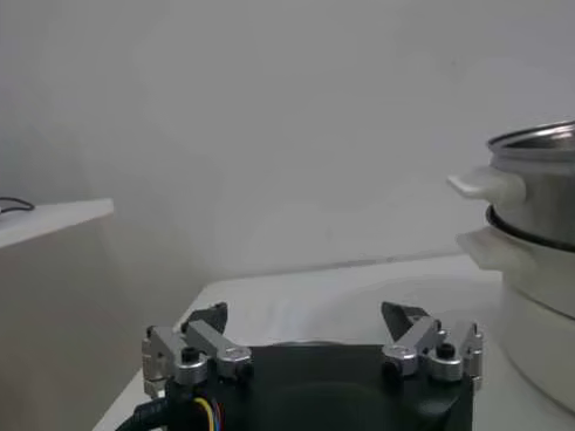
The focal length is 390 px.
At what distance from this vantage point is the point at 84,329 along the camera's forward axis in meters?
0.836

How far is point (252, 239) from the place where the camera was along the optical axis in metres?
0.736

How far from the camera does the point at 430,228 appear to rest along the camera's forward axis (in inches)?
27.12

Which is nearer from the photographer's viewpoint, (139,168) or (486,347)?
(486,347)

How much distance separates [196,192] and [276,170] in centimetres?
16.0

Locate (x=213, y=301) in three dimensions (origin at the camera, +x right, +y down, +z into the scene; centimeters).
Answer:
(-12.5, 14.6, 65.2)

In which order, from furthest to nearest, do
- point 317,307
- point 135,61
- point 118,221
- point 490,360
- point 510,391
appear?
1. point 118,221
2. point 135,61
3. point 317,307
4. point 490,360
5. point 510,391

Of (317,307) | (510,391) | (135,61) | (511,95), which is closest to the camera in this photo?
(510,391)

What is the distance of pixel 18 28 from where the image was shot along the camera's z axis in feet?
2.262

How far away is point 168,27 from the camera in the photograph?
658mm

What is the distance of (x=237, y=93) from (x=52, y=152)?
38.7 centimetres

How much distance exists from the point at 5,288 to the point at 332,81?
81.6cm

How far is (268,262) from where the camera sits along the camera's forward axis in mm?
743

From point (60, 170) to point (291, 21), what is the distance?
0.517 meters

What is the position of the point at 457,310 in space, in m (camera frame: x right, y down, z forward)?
(0.221, 0.124, 0.503)

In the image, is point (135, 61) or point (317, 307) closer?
point (317, 307)

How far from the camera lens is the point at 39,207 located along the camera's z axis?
1.820ft

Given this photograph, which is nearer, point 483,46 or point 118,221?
point 483,46

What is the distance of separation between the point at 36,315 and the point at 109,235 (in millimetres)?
279

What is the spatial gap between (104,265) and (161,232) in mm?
151

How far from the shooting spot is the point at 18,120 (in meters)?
0.732

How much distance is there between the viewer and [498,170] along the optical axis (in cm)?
32.7

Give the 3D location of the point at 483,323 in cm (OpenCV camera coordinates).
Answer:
(23.5, 13.0, 46.3)
